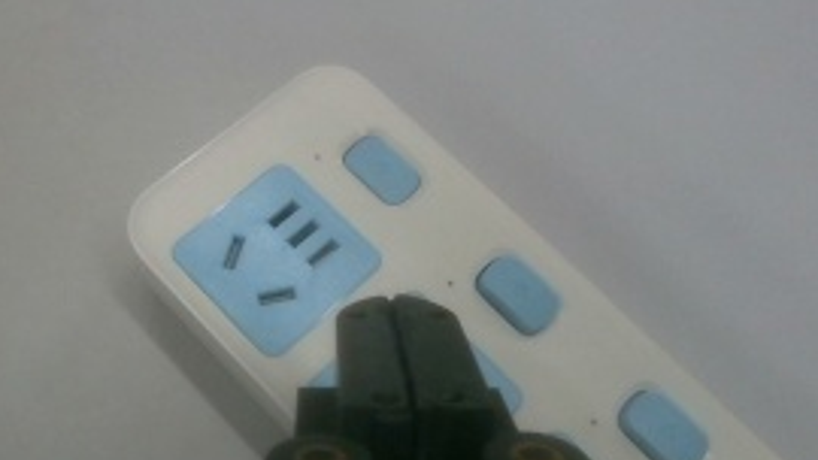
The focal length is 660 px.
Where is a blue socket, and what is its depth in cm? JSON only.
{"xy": [280, 258], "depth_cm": 14.4}
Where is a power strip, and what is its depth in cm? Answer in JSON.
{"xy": [207, 216], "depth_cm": 14.6}
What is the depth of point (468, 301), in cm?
14.5
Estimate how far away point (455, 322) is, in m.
0.10
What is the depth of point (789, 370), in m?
0.18
